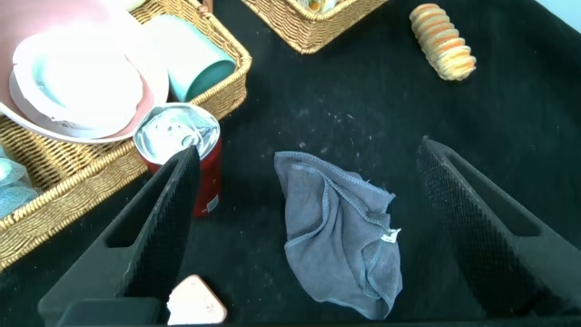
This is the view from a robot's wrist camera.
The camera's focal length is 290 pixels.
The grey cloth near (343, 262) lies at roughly 30.3 centimeters from the camera.
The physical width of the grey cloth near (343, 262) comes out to 11.4 centimeters.
